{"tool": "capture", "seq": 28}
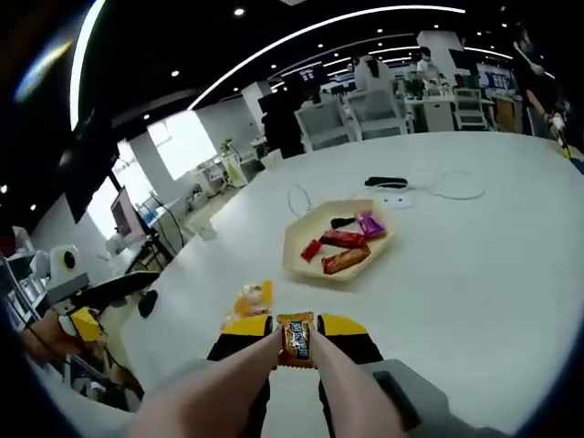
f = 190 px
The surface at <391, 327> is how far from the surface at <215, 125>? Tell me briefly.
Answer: ~6.06 m
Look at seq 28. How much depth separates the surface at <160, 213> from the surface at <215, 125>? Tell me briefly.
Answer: Approximately 2.91 m.
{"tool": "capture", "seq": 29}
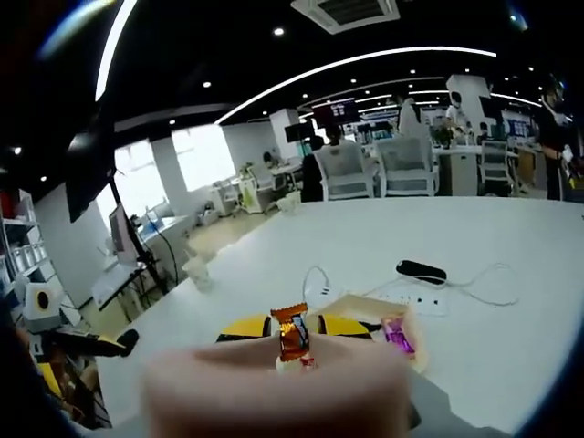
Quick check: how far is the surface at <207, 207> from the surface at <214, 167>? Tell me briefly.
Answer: Straight line: 1.14 m.
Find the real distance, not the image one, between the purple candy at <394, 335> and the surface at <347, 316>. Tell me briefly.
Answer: About 0.10 m, straight-line.
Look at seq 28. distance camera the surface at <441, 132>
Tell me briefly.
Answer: Roughly 0.61 m from the viewpoint.
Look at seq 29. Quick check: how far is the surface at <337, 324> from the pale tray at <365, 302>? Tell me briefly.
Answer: Approximately 0.24 m.
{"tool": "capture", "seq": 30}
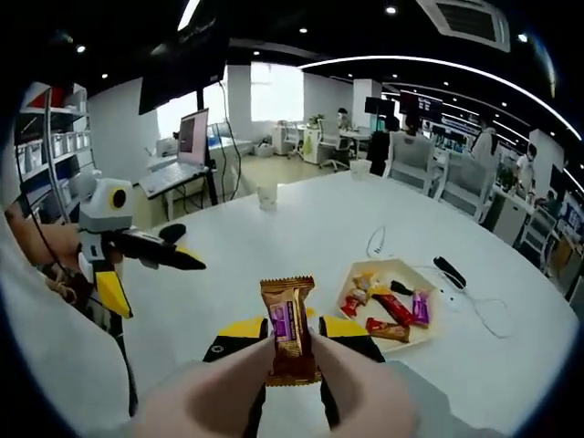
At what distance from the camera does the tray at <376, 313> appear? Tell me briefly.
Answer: It's about 0.30 m away.
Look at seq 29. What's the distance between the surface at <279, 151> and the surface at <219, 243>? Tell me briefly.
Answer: They're about 4.01 m apart.
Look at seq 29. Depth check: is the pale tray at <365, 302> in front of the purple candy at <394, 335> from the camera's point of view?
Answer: No.
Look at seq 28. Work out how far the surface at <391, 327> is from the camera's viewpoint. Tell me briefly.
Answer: That's 0.19 m.
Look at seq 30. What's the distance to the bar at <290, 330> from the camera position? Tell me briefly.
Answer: 0.11 m from the camera.
